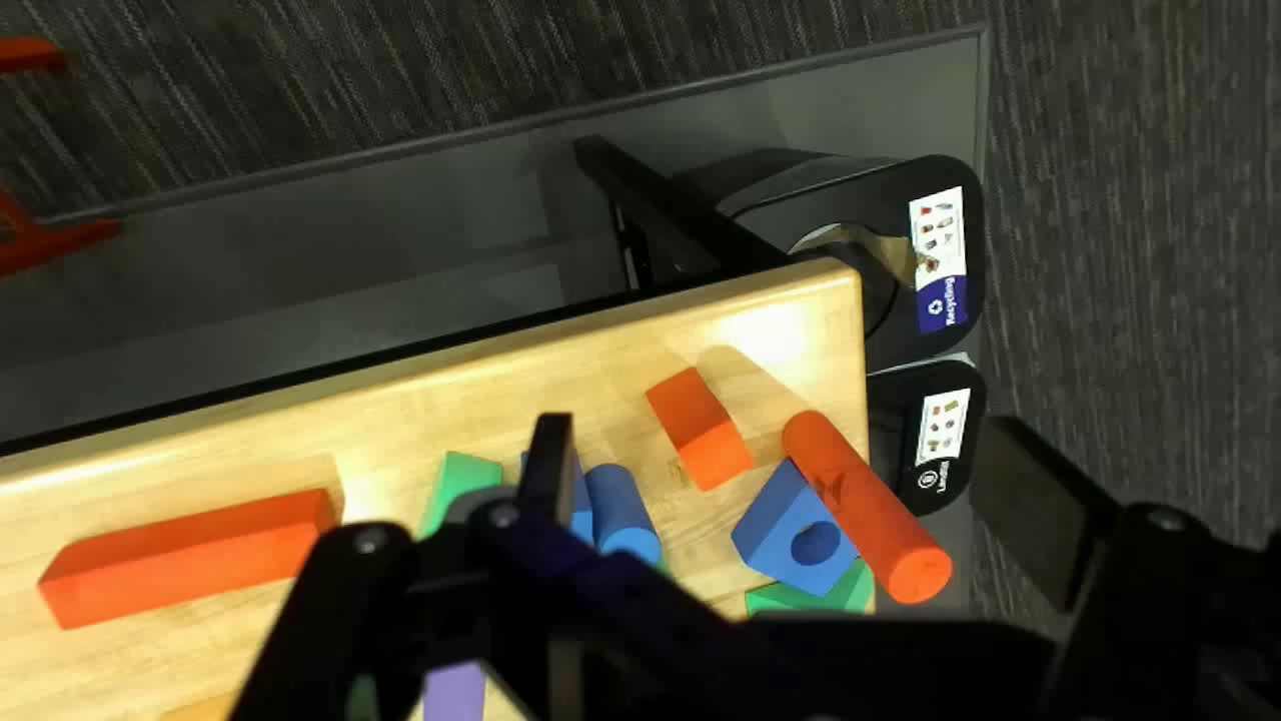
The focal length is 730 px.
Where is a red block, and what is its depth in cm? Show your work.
Pixel: (140, 569)
Edge pixels: (178, 518), (197, 596)
Apparent size = sqrt((197 - 178)**2 + (596 - 518)**2) = 80 px
True size ~ 4.8 cm
Depth = focal length * true size / apparent size = 730 * 4.8 / 80 = 43.8 cm
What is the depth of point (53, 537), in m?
0.435
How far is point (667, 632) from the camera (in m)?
0.083
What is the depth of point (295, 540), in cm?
42.9
